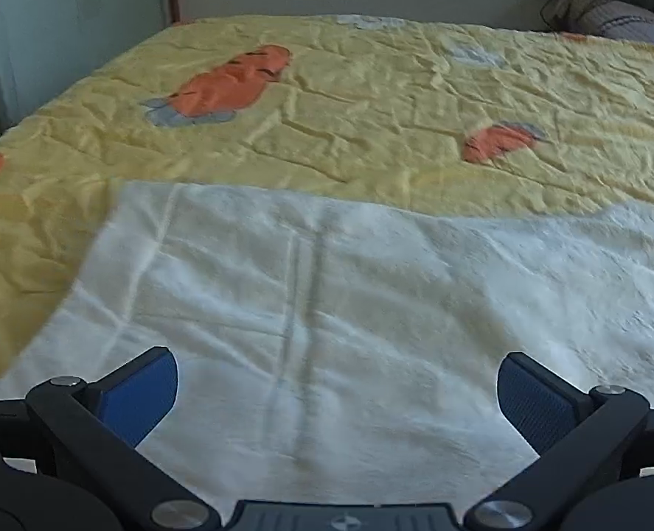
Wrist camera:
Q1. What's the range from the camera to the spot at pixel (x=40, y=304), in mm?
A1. 257 millimetres

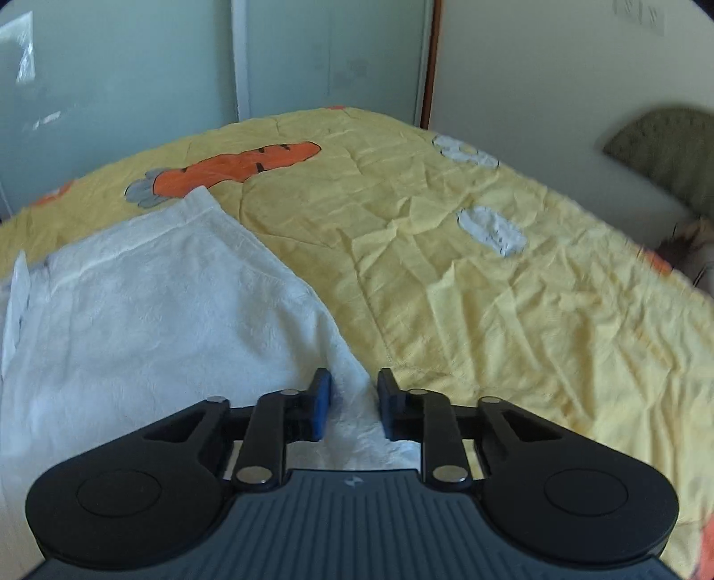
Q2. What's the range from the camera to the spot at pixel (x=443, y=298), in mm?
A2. 202 millimetres

